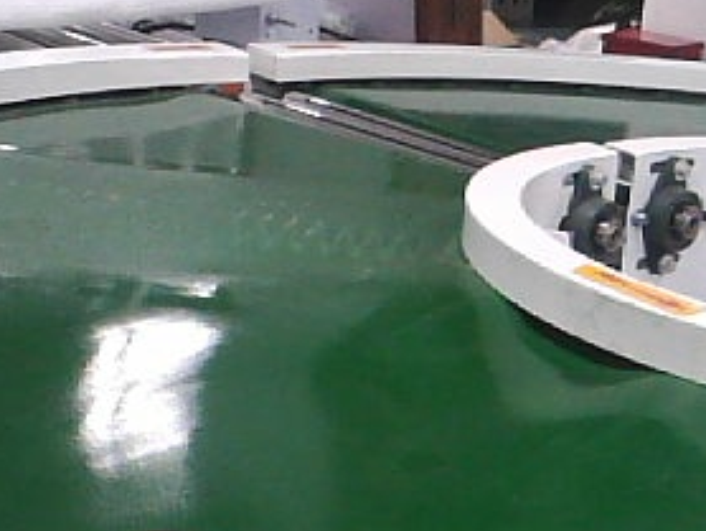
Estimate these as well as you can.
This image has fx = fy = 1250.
If I drew a straight line from point (316, 458) to point (29, 268), how long would it be?
[A] 0.12 m
[B] 0.29 m
[C] 0.19 m
B
If I drew a straight line from point (16, 529) to point (135, 298), how long would it be?
[A] 0.16 m
[B] 0.26 m
[C] 0.41 m
B
If I drew a straight line from point (29, 509) to point (384, 138), how long would it be?
[A] 0.10 m
[B] 0.39 m
[C] 0.19 m
[D] 0.77 m
D
Distance of point (29, 509) from the lens?
[A] 0.49 m
[B] 0.29 m
A
Which lies at a shorter distance from the camera: point (384, 138) or point (684, 69)?
[A] point (384, 138)
[B] point (684, 69)
A
distance from camera to point (29, 268)?
[A] 0.12 m
[B] 0.41 m
[C] 0.77 m
[D] 0.22 m
C
In terms of depth, which comes first from the camera: point (316, 458) or point (135, 298)?
[A] point (135, 298)
[B] point (316, 458)
B
Distance of point (16, 529) from the lens?
[A] 0.48 m
[B] 0.31 m
A
